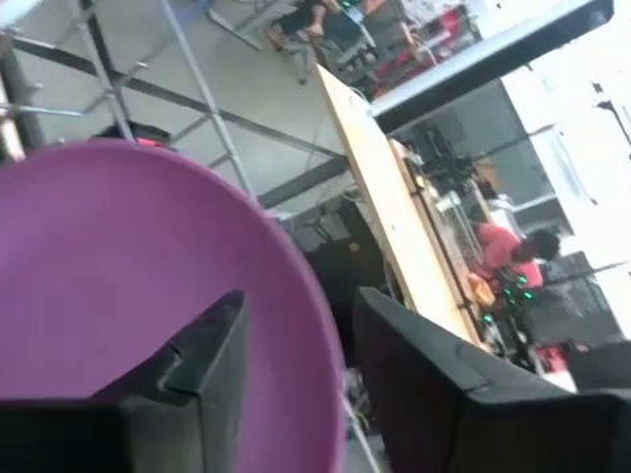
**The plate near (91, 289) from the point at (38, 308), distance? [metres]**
My estimate is 0.027m.

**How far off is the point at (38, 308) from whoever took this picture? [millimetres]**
The point at (38, 308) sits about 174mm away.

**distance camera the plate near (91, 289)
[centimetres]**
17.2cm, roughly.

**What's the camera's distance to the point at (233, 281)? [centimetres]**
Somewhere near 16.2cm.

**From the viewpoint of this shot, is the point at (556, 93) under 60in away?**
no

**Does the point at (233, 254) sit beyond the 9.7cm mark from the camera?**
yes

